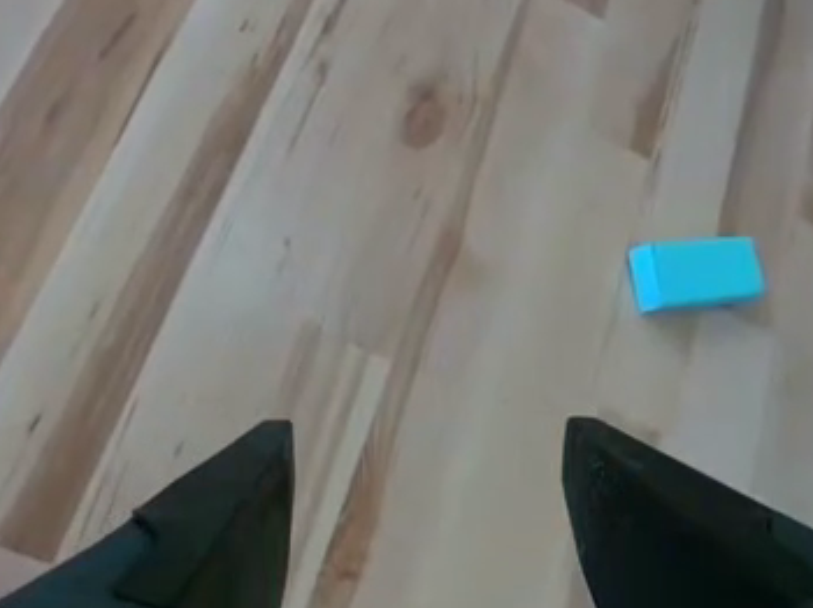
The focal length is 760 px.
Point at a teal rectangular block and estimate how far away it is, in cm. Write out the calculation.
Position in the image: (698, 272)
Opposite edges: (694, 239), (699, 306)
Size in pixels = sqrt((699 - 694)^2 + (306 - 239)^2) = 67 px
True size: about 3.1 cm
Distance = focal length * true size / size in pixels = 760 * 3.1 / 67 = 35.2 cm
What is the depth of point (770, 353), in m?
0.363
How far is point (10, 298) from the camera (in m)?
0.269
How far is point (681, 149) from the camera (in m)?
0.376
